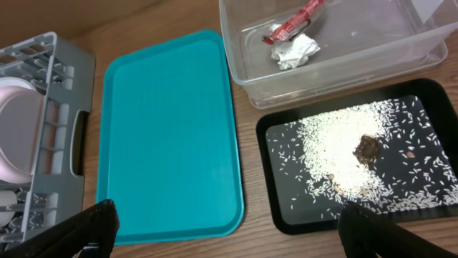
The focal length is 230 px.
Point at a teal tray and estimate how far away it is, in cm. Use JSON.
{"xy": [170, 178], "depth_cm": 44.6}
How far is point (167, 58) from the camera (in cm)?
53.3
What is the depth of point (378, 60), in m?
0.343
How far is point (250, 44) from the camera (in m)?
0.473
